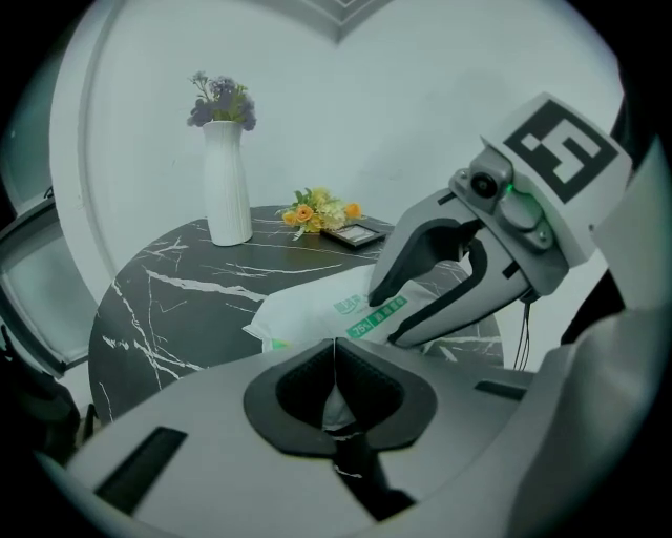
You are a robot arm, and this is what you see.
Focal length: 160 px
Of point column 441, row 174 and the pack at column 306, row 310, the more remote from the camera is point column 441, row 174.
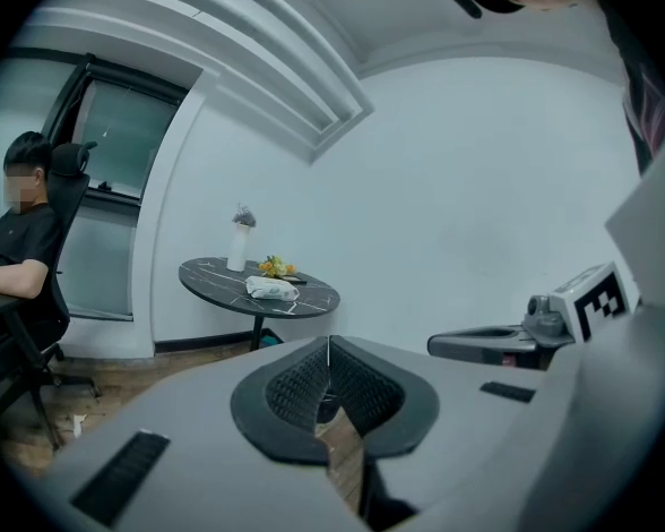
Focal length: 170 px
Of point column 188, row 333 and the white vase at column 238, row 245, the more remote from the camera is point column 188, row 333.
